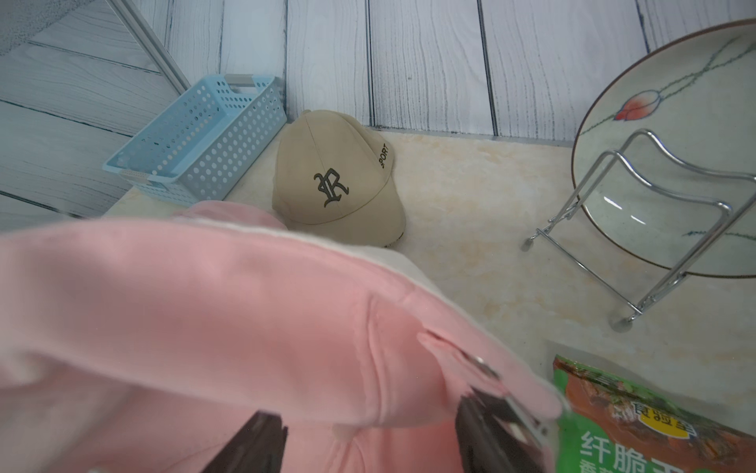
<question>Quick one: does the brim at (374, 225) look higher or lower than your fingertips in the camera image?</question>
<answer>Higher</answer>
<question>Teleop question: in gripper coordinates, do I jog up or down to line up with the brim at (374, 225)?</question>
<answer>Down</answer>
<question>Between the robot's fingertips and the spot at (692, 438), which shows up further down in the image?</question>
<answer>The spot at (692, 438)</answer>
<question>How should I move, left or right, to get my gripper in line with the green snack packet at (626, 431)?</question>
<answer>Right</answer>
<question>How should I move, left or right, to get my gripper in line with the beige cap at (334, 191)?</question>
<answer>Left</answer>
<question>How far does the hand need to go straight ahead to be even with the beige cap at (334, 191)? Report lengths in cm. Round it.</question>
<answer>28 cm</answer>
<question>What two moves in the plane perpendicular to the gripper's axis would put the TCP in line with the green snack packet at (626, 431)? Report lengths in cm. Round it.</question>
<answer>Right by 18 cm, down by 10 cm</answer>
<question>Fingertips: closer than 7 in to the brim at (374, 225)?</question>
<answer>No</answer>
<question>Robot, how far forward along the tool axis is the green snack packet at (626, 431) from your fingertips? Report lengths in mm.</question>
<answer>55 mm</answer>
